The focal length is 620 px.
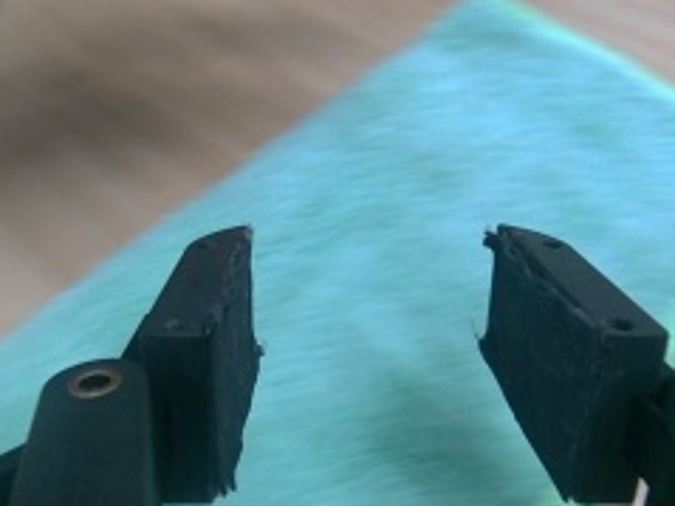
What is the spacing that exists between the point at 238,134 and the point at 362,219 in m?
0.059

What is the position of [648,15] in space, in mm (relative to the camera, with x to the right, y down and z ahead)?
(115, -88, 228)

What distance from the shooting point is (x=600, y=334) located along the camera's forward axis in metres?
0.070

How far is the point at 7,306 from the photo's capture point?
0.585 feet

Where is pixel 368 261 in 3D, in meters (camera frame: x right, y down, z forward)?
(0.009, 0.002, 0.174)

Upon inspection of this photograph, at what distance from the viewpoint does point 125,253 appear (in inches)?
7.29

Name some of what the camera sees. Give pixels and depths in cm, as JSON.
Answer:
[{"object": "towel", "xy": [458, 185], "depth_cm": 18.8}]

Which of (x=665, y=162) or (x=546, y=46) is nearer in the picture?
(x=665, y=162)

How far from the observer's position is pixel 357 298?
16.8 cm

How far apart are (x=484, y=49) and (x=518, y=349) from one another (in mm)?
164

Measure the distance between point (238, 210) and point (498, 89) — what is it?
9.9 cm

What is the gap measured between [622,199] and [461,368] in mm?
73

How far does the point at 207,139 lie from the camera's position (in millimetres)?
213

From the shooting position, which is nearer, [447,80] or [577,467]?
[577,467]

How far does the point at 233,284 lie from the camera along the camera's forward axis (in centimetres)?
8.6

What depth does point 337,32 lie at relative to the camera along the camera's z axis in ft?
0.795

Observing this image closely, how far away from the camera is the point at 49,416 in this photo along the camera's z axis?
0.199 ft
